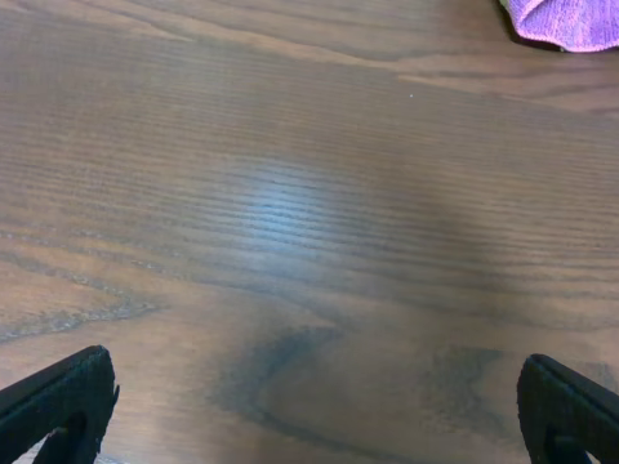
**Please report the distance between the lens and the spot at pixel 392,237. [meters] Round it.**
Looks like 0.22 m.

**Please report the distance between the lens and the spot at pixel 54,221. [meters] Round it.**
Looks like 0.20 m.

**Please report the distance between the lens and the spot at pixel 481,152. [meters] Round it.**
Looks like 0.26 m.

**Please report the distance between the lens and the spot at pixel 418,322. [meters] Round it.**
Looks like 0.20 m.

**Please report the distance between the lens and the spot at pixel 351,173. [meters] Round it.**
Looks like 0.24 m.

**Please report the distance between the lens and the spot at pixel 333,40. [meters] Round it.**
Looks like 0.29 m.

